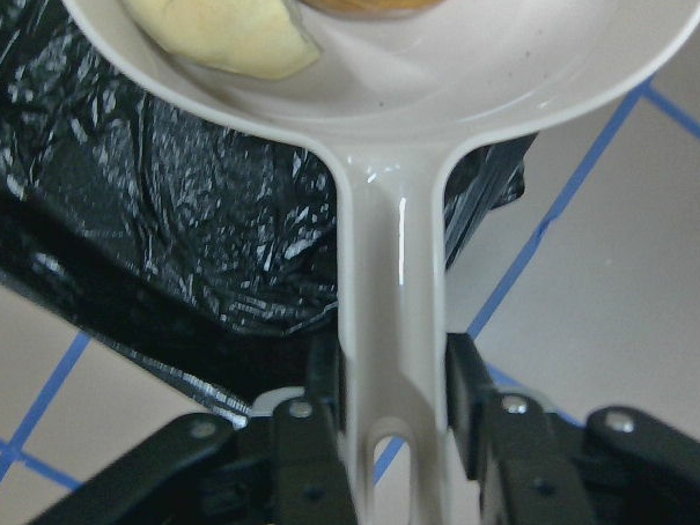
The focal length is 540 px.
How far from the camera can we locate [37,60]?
331 millimetres

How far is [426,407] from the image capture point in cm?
14.3

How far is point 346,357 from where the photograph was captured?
0.470 feet

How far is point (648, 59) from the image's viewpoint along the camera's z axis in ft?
0.47

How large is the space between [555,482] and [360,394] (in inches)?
2.66

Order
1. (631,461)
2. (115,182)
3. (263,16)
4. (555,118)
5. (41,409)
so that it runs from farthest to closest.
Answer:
(41,409), (115,182), (263,16), (555,118), (631,461)

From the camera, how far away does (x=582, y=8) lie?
17.7cm

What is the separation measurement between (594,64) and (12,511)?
1.523 ft

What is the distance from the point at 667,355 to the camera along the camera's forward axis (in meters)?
0.42

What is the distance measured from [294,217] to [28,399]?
0.773 feet

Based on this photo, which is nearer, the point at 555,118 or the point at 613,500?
the point at 613,500

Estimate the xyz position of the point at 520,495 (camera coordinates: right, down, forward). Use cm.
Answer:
(2.6, 3.5, 8.1)

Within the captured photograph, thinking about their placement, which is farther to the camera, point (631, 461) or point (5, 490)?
point (5, 490)

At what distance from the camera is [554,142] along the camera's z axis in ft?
1.34

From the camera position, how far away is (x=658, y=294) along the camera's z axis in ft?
1.36

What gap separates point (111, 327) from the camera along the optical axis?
333 mm

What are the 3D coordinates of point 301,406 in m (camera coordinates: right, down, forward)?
(-0.010, 0.029, 0.109)

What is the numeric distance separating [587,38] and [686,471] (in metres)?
0.14

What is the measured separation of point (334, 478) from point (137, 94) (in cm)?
32.2

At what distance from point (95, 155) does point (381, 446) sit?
0.844 ft

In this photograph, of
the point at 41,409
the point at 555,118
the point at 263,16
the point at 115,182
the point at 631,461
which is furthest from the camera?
the point at 41,409

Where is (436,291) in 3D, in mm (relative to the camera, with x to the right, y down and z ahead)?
(23, 8, 144)

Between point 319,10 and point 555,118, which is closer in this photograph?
point 555,118
